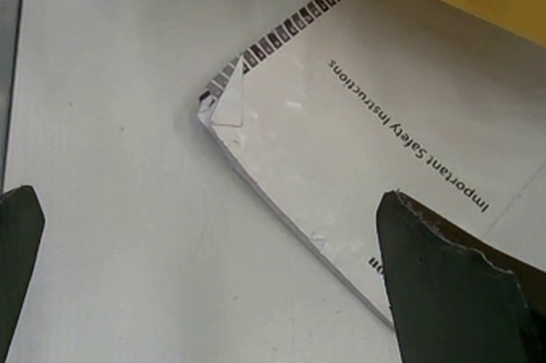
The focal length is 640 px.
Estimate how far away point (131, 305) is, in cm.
35.1
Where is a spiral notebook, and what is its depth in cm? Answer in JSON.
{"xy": [380, 91], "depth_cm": 41.3}
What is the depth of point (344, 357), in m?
0.346
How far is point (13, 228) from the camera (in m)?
0.135
